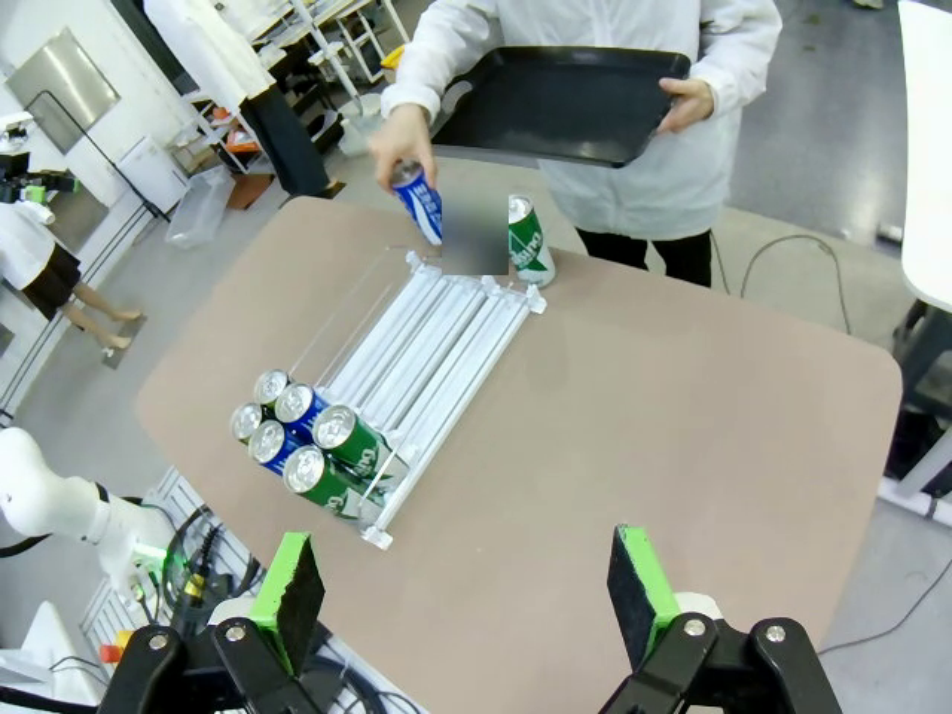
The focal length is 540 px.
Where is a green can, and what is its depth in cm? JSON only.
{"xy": [313, 476], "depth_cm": 52.6}
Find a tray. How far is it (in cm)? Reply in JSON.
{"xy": [589, 104], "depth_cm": 59.8}
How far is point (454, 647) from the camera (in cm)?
52.3
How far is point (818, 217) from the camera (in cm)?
165.4
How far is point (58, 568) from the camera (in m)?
2.139
